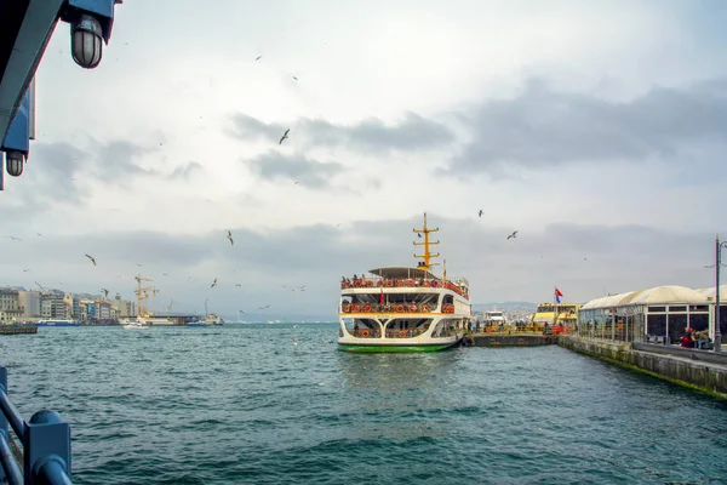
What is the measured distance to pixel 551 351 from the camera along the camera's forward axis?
47.9 metres

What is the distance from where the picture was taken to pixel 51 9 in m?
3.70

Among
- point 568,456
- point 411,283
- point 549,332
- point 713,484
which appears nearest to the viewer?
point 713,484

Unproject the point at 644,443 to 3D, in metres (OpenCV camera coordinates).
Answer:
(7.07, 5.05, 13.97)

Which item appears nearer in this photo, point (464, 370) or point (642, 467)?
point (642, 467)

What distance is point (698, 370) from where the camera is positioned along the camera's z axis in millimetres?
21484

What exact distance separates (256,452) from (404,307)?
90.9 ft

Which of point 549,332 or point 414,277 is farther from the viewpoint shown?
point 549,332

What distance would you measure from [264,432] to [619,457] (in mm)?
8904

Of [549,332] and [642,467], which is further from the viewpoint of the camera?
[549,332]

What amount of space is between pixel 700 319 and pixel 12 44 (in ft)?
133

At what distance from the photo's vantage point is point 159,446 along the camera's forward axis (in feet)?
44.7

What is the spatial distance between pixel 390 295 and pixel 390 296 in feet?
0.39

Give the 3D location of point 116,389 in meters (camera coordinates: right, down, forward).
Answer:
(-10.71, 6.40, 24.08)

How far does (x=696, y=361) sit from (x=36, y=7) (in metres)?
25.3

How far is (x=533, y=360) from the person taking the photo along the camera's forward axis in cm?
3809

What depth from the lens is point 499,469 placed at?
1183 cm

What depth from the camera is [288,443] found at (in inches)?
548

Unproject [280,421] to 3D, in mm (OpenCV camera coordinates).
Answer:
(-2501, 5386, 16703)

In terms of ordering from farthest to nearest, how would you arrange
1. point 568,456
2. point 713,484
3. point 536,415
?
1. point 536,415
2. point 568,456
3. point 713,484

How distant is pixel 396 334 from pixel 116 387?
1995cm

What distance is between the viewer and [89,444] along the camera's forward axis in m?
13.9

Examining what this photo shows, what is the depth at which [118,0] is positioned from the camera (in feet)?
14.5
